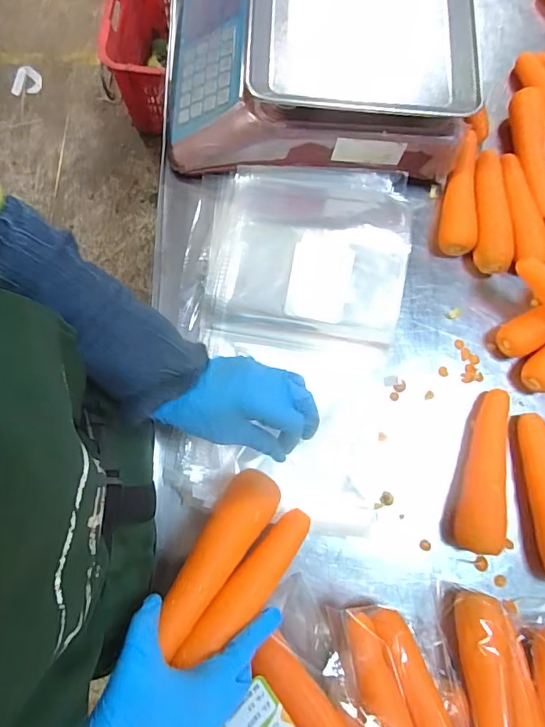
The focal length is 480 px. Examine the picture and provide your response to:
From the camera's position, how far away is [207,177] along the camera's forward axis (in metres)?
0.586

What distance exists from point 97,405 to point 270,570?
0.687ft

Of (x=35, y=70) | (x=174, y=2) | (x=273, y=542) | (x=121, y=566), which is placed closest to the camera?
(x=121, y=566)

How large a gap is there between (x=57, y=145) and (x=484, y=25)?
144.0cm

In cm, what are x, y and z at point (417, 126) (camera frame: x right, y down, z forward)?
(15.3, -25.5, 53.0)

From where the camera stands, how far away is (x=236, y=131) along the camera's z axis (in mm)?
532

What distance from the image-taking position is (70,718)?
0.285 meters

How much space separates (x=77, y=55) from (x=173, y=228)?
1.569 m

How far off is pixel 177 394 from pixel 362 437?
0.235m

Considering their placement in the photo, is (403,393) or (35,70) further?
(35,70)

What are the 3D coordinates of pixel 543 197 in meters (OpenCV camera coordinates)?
(0.331, -0.205, 0.623)

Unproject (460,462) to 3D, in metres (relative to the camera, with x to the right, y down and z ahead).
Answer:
(0.200, 0.107, 0.542)

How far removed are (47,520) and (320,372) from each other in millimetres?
365

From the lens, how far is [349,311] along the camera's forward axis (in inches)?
20.45

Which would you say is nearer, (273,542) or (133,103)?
(273,542)

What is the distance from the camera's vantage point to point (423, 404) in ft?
1.821

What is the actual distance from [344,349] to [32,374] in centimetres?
37.3

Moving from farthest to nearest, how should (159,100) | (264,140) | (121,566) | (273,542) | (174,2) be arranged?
1. (159,100)
2. (174,2)
3. (264,140)
4. (273,542)
5. (121,566)

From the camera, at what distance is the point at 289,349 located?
1.777 ft

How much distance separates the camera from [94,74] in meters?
1.650

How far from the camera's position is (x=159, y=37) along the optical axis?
5.276 ft

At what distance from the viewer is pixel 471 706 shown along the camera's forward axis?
1.468 ft

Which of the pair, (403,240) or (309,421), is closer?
(309,421)
